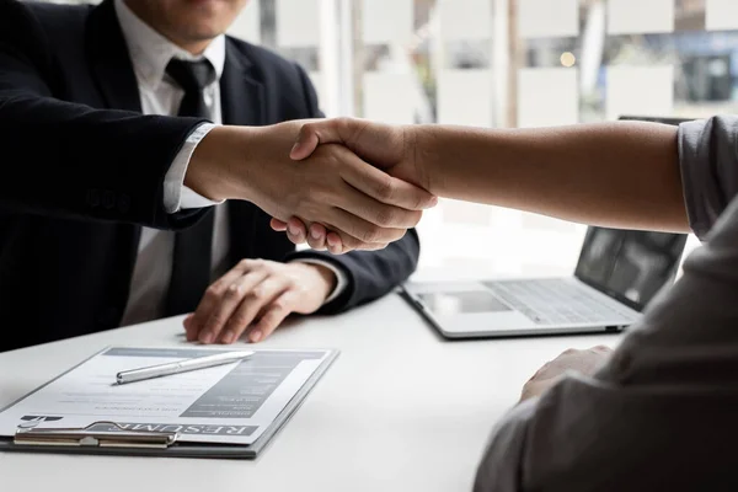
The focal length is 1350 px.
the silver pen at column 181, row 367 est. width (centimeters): 1
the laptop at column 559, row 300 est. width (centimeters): 27
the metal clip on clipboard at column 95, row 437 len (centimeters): 12
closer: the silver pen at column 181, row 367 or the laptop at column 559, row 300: silver pen
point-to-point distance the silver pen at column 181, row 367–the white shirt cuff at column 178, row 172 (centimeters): 20
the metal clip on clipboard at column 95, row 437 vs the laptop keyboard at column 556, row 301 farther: laptop keyboard
